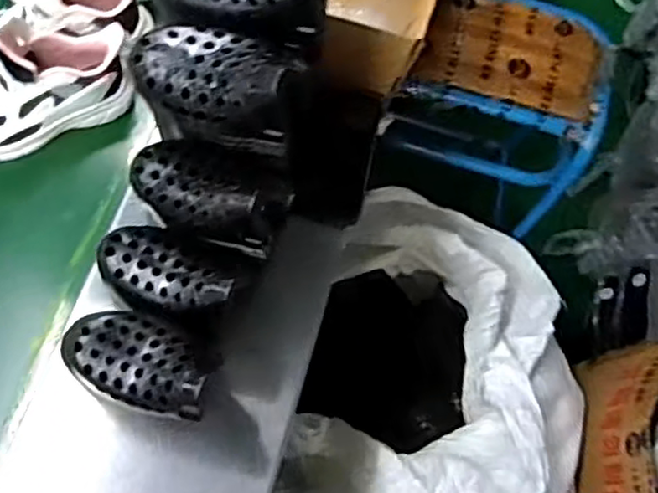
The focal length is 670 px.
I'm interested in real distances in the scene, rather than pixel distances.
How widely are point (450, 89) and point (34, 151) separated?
61.6 centimetres

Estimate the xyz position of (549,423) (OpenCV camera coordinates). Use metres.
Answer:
(0.314, 0.265, 1.108)

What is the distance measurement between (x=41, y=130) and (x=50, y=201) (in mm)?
78

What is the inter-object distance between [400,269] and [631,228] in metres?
0.438

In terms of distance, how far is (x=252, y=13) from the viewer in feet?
1.800

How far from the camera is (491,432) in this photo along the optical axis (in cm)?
101.9

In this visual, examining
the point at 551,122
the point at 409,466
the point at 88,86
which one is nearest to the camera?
the point at 88,86

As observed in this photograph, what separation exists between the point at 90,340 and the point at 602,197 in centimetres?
143.7

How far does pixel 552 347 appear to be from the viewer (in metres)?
1.143

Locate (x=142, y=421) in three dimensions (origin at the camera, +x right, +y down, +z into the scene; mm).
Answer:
(-175, 163, 604)

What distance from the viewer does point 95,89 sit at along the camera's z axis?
26.92 inches

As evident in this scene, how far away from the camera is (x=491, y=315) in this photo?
1126mm

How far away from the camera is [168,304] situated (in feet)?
1.775

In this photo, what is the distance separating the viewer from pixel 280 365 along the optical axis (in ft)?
2.175

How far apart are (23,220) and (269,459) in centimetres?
35.8

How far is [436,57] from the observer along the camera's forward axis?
1050 millimetres

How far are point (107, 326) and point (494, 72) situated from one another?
2.454 feet

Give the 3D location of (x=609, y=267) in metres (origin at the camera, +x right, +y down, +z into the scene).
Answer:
(0.563, 0.042, 1.569)

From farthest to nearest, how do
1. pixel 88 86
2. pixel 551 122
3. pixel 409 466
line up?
pixel 551 122 → pixel 409 466 → pixel 88 86

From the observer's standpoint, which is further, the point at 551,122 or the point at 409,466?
the point at 551,122

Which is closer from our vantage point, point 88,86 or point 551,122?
point 88,86

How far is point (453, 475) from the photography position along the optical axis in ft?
3.143
